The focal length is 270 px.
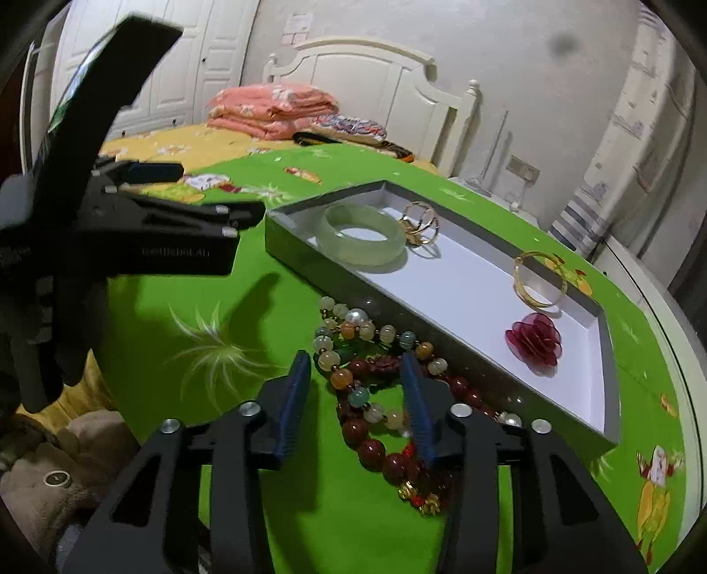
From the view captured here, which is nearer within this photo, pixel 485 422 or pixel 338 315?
pixel 485 422

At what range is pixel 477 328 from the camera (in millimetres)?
183

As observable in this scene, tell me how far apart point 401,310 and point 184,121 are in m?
2.446

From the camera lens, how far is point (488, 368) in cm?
12.4

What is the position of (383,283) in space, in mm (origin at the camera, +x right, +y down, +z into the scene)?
(21, -6, 200)

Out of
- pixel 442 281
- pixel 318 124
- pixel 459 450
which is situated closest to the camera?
pixel 459 450

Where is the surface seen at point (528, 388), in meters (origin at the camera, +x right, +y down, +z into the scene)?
(0.089, 0.050, 0.114)

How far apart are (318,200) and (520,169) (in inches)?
53.90

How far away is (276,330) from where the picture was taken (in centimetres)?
15.1

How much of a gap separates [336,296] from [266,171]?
10.19 inches

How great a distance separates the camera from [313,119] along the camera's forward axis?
109.7cm

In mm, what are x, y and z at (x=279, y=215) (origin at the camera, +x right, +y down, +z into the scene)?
(-54, -54, 182)

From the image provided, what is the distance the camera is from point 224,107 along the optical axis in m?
1.230

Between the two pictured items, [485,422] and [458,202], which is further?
[458,202]

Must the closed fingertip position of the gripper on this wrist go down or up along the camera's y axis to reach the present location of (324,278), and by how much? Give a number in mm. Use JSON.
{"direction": "up", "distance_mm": 45}

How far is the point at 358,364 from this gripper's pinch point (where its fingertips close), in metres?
0.004

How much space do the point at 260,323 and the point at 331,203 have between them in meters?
0.137

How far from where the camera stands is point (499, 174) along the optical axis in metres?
1.193

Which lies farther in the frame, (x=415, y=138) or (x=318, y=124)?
(x=415, y=138)

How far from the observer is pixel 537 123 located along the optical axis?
0.938 m

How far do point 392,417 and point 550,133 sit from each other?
4.965 feet

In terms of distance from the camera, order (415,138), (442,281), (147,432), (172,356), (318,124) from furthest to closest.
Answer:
1. (415,138)
2. (318,124)
3. (442,281)
4. (172,356)
5. (147,432)

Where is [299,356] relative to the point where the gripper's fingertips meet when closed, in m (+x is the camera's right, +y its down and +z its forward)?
(-0.025, -0.009, -0.018)

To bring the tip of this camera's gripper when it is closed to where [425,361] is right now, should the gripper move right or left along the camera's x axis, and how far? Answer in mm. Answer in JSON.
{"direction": "right", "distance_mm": 36}

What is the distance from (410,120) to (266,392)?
1.574 m

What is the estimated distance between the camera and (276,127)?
1.163 m

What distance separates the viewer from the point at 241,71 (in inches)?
65.29
